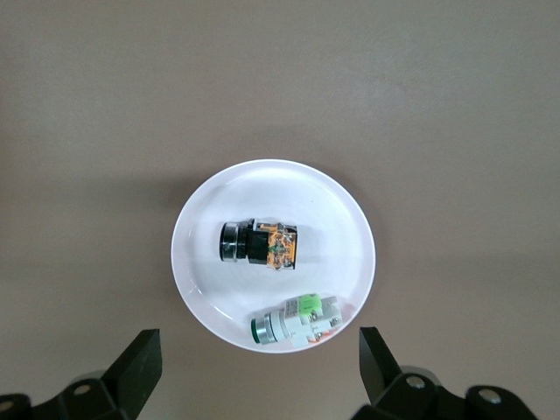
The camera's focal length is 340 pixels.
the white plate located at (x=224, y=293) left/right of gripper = left
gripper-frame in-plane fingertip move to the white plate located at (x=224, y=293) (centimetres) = 4 left and 4 down
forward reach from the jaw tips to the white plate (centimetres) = 16
